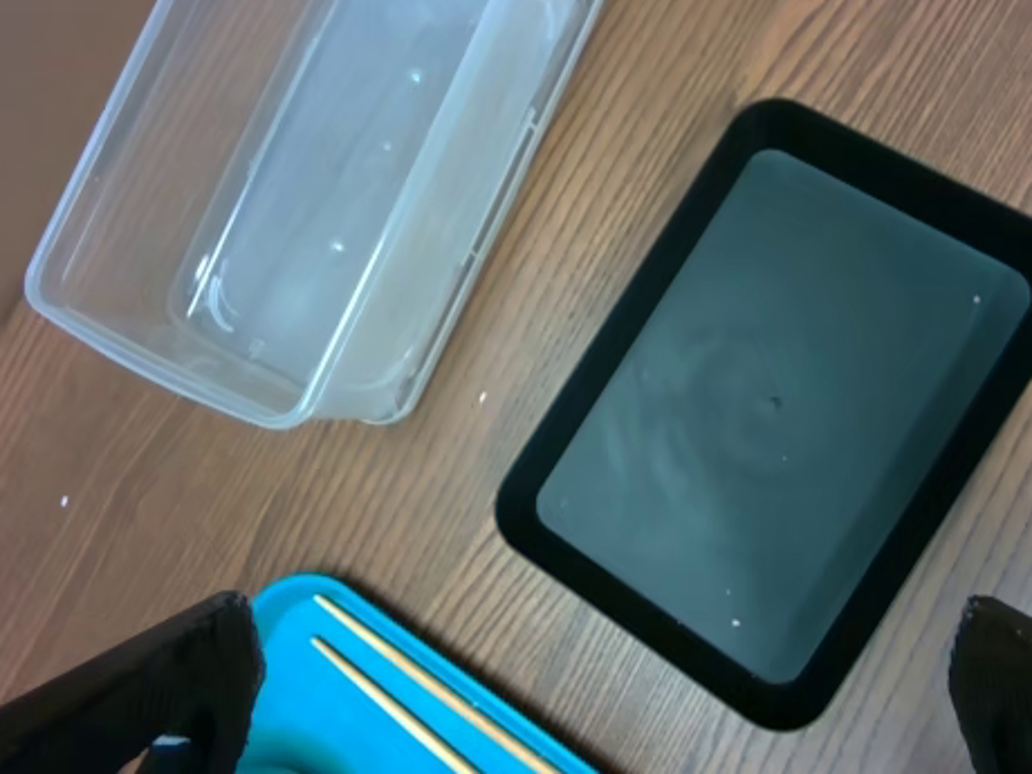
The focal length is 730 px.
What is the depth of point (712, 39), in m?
0.426
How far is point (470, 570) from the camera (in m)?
0.412
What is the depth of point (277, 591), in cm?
41.9
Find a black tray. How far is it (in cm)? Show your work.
Pixel: (840, 315)
Edge pixels: (637, 636), (932, 172)
Size in pixels = sqrt((932 - 637)^2 + (636 - 172)^2) = 550 px
True size ≈ 28.0 cm
Depth = focal length * true size / size in pixels = 730 * 28.0 / 550 = 37.2 cm
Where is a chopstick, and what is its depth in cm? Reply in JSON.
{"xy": [476, 716], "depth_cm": 39.1}
